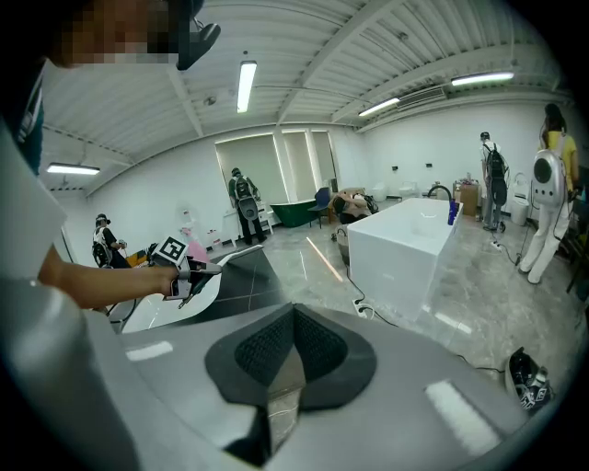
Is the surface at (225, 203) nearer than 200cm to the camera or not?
no
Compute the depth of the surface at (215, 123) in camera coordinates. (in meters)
2.366m
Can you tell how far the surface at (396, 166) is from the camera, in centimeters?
356.5cm
